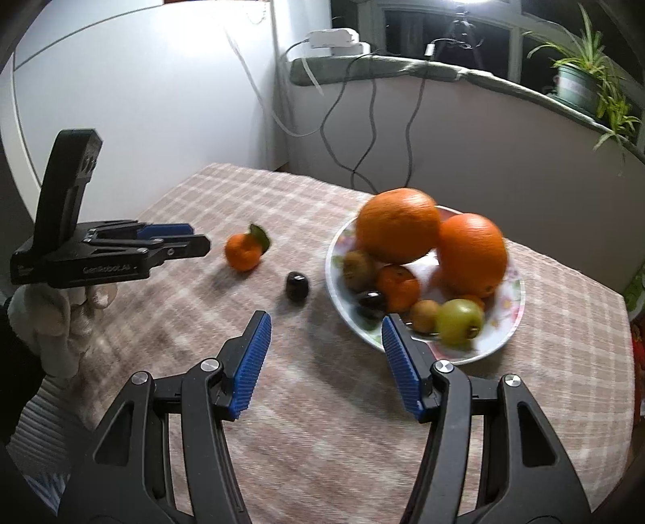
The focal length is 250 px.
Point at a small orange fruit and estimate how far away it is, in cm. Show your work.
Location: (399, 286)
Edge pixels: (388, 265), (409, 308)
Apparent size = sqrt((409 - 388)**2 + (308 - 265)**2) = 48 px
Actual size ~ 3.6 cm
Depth = focal length * actual size / apparent size = 250 * 3.6 / 48 = 18.8 cm
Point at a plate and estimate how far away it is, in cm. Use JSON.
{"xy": [504, 308], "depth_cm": 16.0}
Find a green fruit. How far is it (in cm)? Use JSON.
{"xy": [460, 319], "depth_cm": 13.8}
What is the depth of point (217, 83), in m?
0.412
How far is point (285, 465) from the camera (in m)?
0.115
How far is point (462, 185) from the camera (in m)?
0.499
